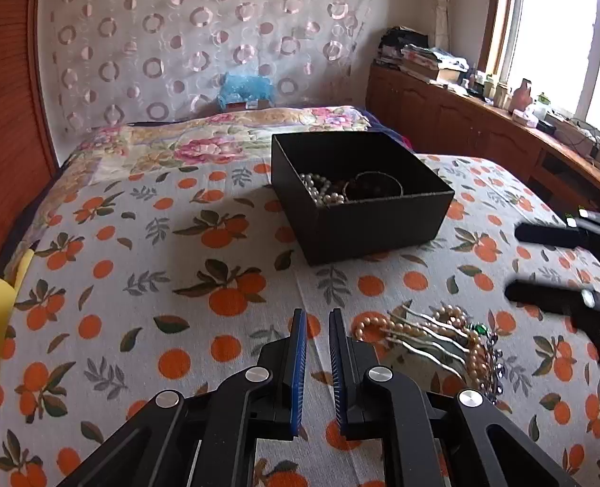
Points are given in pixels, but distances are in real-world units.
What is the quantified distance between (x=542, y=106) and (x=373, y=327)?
1.747 metres

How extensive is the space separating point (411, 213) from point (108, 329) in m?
0.242

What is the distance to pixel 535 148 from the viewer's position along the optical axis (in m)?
0.942

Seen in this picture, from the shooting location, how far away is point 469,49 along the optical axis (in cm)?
144.2

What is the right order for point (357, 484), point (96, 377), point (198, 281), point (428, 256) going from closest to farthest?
1. point (357, 484)
2. point (96, 377)
3. point (198, 281)
4. point (428, 256)

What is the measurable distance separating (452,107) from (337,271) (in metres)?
1.621

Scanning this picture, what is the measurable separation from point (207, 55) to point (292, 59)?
60.0cm

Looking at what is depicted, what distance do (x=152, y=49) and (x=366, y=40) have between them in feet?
5.010

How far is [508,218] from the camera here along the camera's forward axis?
0.981ft

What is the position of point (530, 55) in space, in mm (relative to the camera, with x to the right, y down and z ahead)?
(1475, -1249, 1151)

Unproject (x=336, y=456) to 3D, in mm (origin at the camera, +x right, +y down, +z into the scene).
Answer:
(18, 112, 123)

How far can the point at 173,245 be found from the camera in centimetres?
23.0

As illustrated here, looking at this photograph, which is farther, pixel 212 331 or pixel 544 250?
pixel 544 250

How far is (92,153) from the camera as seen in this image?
0.925 m

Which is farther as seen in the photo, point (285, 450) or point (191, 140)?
point (191, 140)

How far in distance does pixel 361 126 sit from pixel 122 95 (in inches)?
61.89

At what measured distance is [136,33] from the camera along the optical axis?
127.7 centimetres

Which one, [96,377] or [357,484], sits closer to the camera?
[357,484]

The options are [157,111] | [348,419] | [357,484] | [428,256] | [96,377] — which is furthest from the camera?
[157,111]

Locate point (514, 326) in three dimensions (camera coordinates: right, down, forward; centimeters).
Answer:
(17.4, 6.8, 18.4)

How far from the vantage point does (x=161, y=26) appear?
1314 millimetres

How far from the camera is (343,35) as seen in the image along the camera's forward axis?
1708 millimetres

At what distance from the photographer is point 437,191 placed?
233mm
